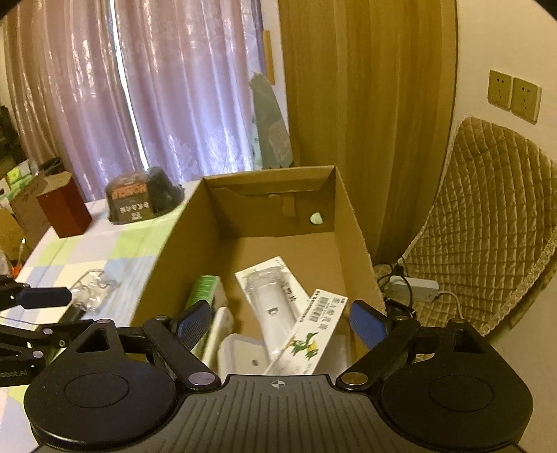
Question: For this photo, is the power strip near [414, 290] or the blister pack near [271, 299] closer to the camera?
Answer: The blister pack

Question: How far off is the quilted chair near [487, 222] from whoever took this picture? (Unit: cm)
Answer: 45.7 centimetres

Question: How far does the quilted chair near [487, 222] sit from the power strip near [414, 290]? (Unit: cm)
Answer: 28.4 centimetres

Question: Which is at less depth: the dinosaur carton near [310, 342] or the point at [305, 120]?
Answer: The dinosaur carton near [310, 342]

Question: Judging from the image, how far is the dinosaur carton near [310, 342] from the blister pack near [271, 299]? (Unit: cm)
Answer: 8.6 centimetres

